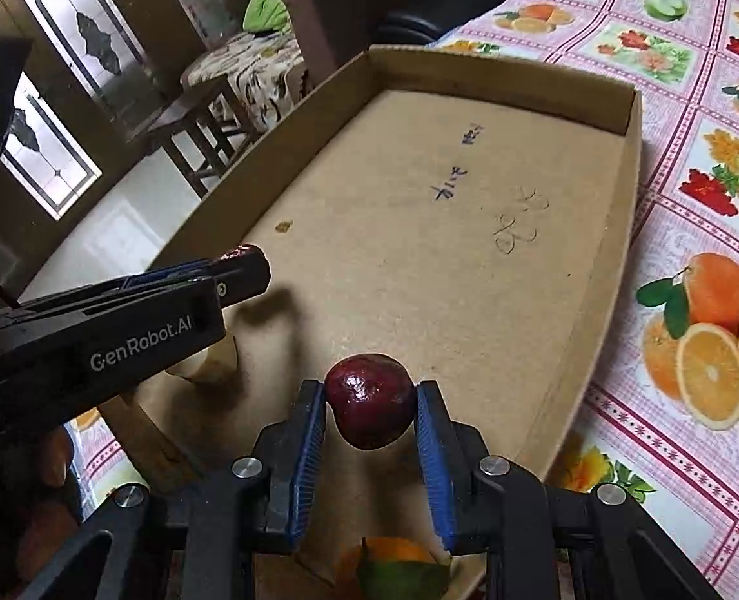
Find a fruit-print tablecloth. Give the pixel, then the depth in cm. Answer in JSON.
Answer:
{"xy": [698, 207], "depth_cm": 16.0}

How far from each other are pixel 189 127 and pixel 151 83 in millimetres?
1533

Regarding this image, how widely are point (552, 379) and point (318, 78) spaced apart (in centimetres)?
142.6

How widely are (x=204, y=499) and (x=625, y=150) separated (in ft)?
0.81

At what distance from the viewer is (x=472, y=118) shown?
0.781 feet

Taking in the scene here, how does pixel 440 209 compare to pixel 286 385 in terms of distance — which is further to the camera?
pixel 440 209

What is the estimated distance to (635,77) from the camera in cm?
22.3

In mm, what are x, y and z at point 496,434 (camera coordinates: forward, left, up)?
(139, -48, -51)

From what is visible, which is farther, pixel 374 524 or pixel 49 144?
pixel 49 144

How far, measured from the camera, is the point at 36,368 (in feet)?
0.19

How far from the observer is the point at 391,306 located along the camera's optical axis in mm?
180

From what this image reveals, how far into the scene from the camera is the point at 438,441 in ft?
0.28

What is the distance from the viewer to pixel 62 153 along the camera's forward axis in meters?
2.04

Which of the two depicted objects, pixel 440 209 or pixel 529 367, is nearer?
pixel 529 367

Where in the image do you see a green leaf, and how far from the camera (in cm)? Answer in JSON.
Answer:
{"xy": [395, 575], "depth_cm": 8.8}

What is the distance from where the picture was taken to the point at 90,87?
1941 mm

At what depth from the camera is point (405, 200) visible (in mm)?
213

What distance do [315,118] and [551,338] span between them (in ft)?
0.68

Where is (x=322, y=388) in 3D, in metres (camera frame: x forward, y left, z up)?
(0.118, 0.014, -0.027)

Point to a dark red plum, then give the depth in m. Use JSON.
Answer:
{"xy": [371, 401], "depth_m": 0.112}
